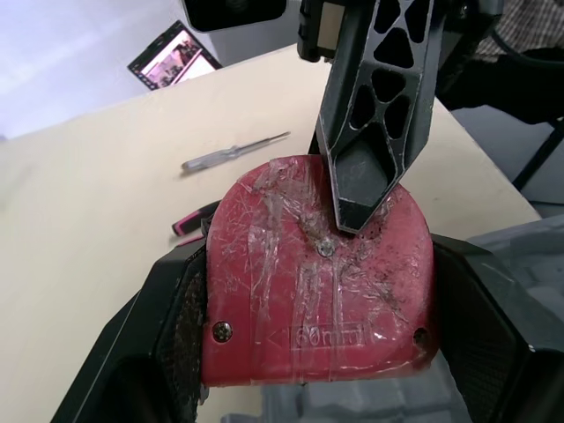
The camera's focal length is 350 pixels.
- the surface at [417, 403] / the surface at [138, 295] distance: 0.15 m.
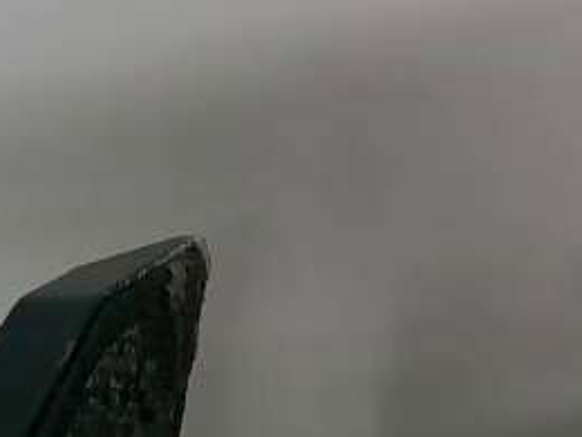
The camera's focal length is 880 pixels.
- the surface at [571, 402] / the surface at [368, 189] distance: 0.04 m.
